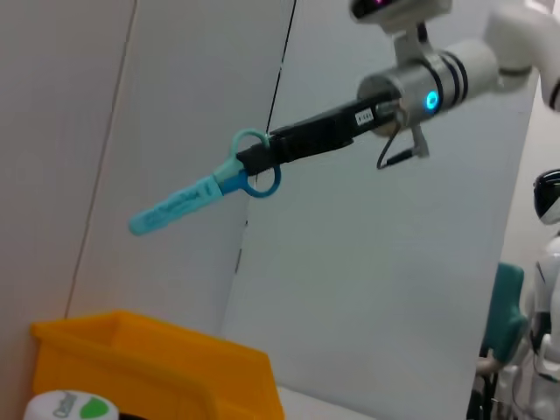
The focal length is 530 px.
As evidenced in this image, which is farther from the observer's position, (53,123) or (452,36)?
(452,36)

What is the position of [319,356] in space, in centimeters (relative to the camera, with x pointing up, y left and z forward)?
(-23.2, -7.4, 85.7)

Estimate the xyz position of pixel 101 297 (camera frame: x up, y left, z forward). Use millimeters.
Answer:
(-92, 186, 579)

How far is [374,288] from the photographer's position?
837 mm

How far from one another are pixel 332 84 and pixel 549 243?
1434 millimetres

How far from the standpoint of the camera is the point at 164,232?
0.674 meters

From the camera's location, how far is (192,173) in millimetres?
709

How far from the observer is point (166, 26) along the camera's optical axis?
585mm

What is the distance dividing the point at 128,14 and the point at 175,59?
0.102 metres

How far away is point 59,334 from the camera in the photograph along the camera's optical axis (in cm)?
47.8

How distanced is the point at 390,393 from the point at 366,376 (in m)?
0.043

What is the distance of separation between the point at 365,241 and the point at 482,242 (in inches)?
6.77

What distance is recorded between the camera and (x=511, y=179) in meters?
0.791

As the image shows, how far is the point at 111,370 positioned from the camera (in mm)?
461

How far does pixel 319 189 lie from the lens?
0.877 m

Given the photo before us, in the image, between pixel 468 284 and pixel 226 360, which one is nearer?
pixel 226 360

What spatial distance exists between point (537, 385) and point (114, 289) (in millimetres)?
1568

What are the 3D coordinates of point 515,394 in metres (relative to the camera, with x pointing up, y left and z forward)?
(-0.674, -0.896, 1.992)

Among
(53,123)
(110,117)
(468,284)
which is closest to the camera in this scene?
(53,123)

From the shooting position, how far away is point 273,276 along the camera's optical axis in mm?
893

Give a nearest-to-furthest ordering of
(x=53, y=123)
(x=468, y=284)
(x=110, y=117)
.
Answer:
1. (x=53, y=123)
2. (x=110, y=117)
3. (x=468, y=284)

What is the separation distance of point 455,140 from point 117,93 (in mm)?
514

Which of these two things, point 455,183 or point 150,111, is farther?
point 455,183
